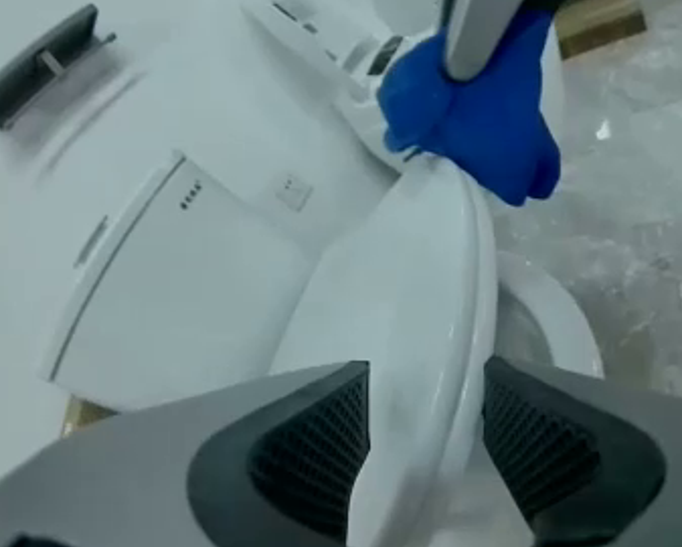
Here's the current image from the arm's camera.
* **distant one of the surface at (x=486, y=126), the surface at (x=213, y=217):** surface at (x=213, y=217)
* **the surface at (x=243, y=118) z distance from camera (inches):** 29.1
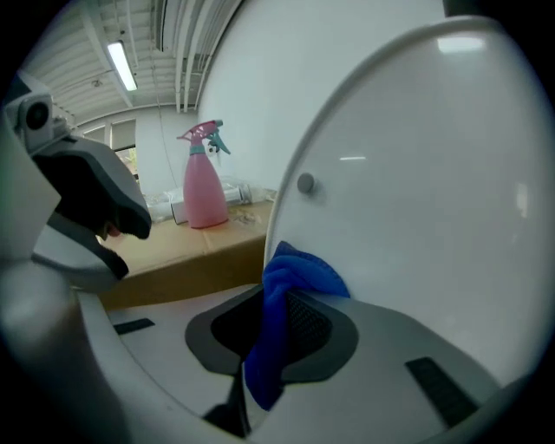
* **distant one of the surface at (x=253, y=290), the surface at (x=270, y=121):** surface at (x=270, y=121)
* **the surface at (x=208, y=199) z distance from camera (inches):** 8.9
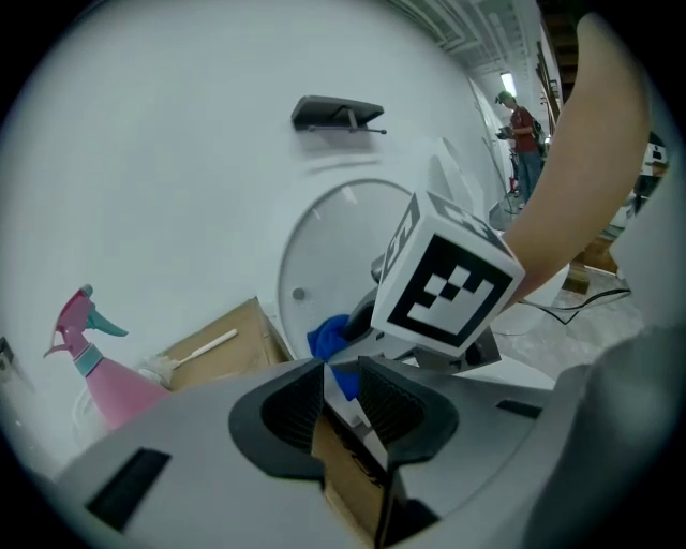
* **distant one of the surface at (x=427, y=284), the cloth at (x=327, y=339):** cloth at (x=327, y=339)
* **the surface at (x=361, y=271) z distance from camera (inches):** 9.5
